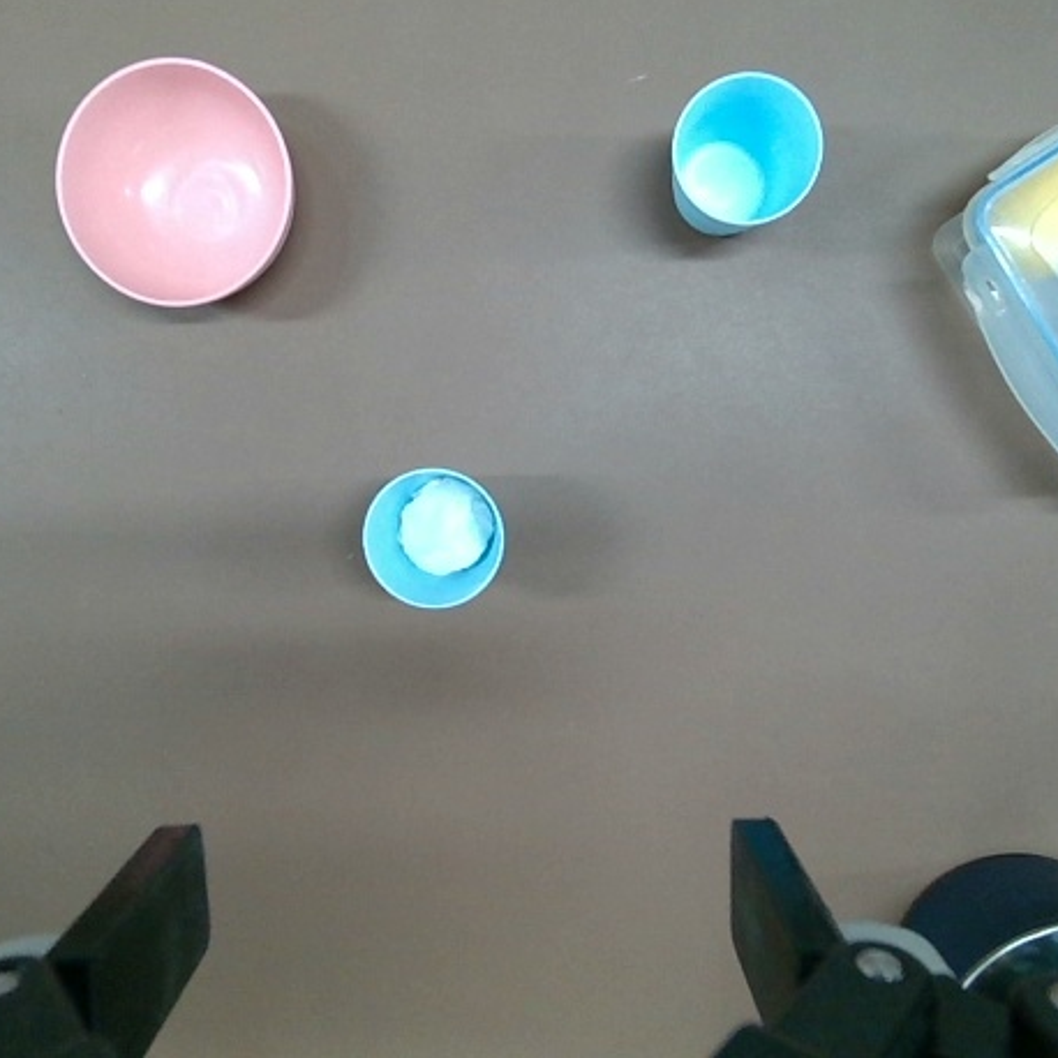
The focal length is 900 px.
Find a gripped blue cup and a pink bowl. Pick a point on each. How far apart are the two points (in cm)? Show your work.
Gripped blue cup: at (747, 135), depth ≈ 51.4 cm
Pink bowl: at (172, 158), depth ≈ 52.9 cm
Difference across the image ≈ 33.9 cm
Depth difference = 52.9 - 51.4 = 1.5 cm
Straight-line distance = √(difference across the image² + depth difference²) = √(33.9² + 1.5²) = 33.9 cm
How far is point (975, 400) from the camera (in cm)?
54.2
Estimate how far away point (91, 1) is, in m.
0.537
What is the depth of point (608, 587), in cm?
56.4
